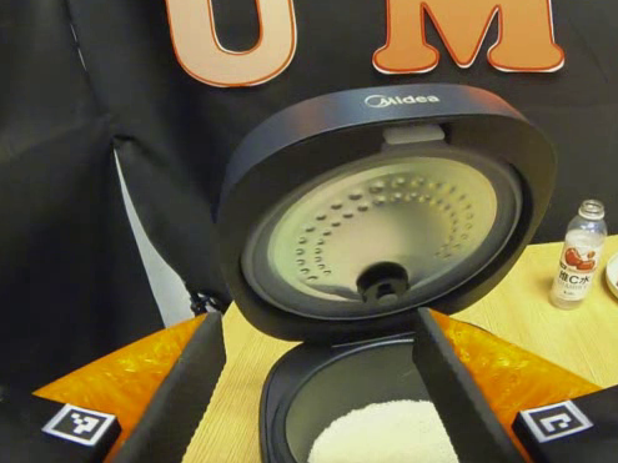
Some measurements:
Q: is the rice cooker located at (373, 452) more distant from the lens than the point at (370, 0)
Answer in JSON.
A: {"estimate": false}
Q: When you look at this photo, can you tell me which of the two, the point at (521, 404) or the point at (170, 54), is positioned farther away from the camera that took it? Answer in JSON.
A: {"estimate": "point at (170, 54)"}
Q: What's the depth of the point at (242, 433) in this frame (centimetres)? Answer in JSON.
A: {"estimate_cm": 44.7}
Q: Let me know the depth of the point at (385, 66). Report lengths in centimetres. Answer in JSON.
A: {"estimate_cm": 62.2}
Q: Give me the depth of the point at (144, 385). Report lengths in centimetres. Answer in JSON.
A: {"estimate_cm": 10.1}
